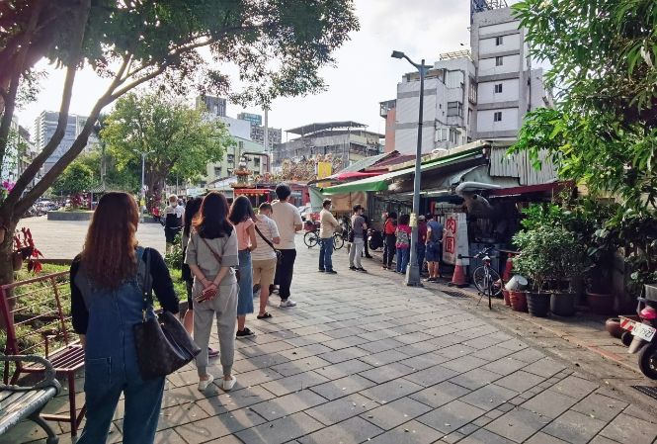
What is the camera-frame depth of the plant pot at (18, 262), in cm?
576.6
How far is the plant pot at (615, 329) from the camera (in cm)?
612.1
